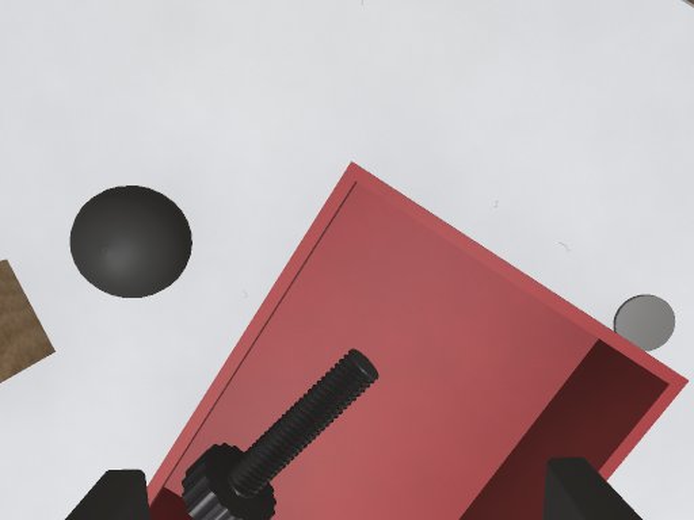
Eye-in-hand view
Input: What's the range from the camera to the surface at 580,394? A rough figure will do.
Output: 20 cm
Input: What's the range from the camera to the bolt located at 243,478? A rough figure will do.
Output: 20 cm
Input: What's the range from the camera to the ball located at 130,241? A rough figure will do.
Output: 18 cm
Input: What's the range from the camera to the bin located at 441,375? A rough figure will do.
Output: 22 cm
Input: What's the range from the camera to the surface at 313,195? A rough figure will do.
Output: 21 cm
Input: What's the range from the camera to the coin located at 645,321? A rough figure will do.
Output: 21 cm
